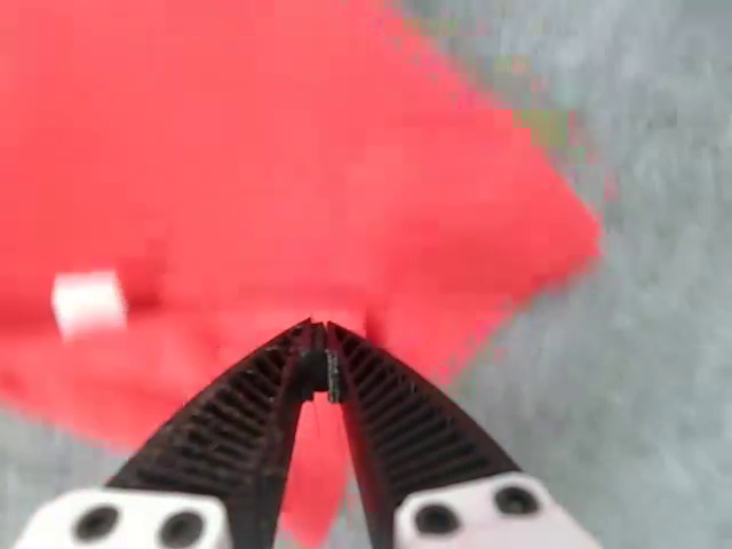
Quick one: depth of the red shirt at x=287, y=149? In cm, please.
=> 16 centimetres.
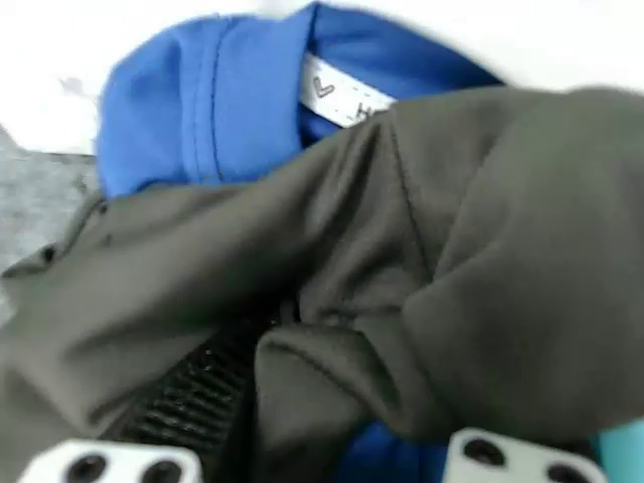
Quick one: depth of point x=99, y=51? In cm, please.
=> 14 centimetres.
